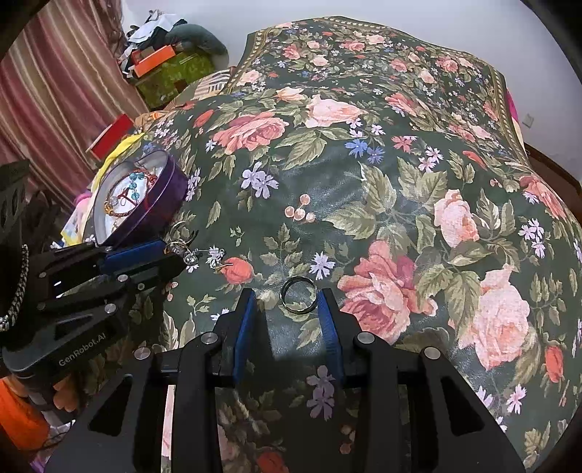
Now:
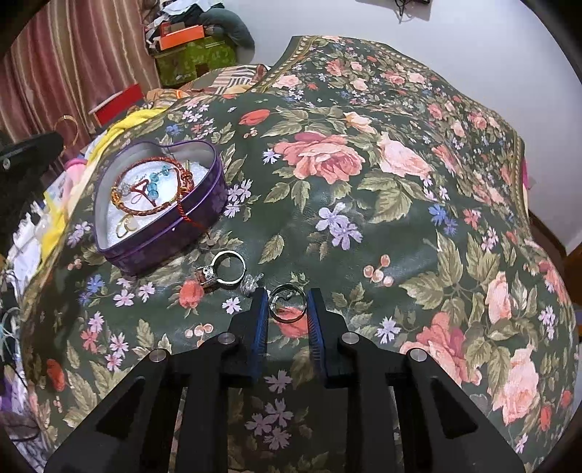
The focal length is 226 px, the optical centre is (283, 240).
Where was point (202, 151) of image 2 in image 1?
[163, 158]
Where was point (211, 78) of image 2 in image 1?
[191, 91]
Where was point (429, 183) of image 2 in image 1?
[358, 124]
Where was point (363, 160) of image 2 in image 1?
[286, 124]
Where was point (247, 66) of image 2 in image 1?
[221, 72]
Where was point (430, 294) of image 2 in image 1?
[359, 223]
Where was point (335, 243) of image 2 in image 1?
[257, 195]
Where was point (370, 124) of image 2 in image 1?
[301, 92]
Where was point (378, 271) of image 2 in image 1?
[300, 210]
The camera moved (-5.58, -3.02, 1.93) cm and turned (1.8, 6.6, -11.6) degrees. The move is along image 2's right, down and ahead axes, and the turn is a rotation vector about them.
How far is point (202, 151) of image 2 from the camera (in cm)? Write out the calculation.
In image 1: (163, 158)
Lens distortion: too large to triangulate
Depth ≈ 14.0 cm
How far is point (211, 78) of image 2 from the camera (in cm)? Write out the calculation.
In image 1: (191, 91)
Lens distortion: too large to triangulate
Depth ≈ 79.3 cm
